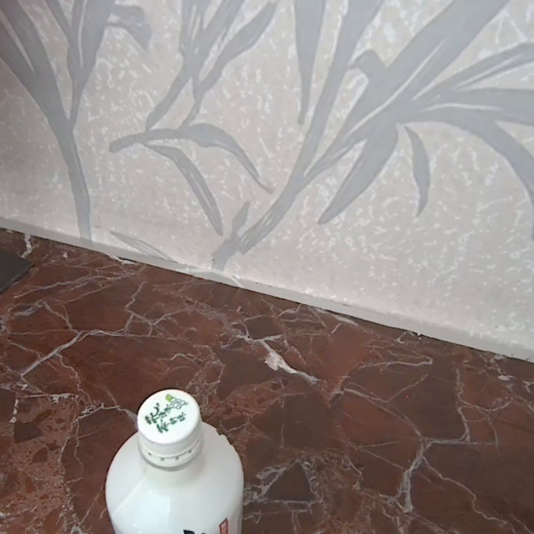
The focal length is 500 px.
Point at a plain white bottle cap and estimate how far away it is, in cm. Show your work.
Location: (167, 419)
Edge pixels: (138, 431), (200, 427)
Span in pixels = √((200 − 138)² + (431 − 427)²) = 62 px
Physical span ≈ 2.9 cm
Depth = focal length × physical span / span in pixels = 500 × 2.9 / 62 = 23.4 cm
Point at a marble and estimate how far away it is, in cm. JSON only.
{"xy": [444, 468], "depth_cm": 49.7}
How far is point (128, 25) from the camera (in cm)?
53.3
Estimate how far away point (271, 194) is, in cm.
61.1
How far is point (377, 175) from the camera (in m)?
0.560
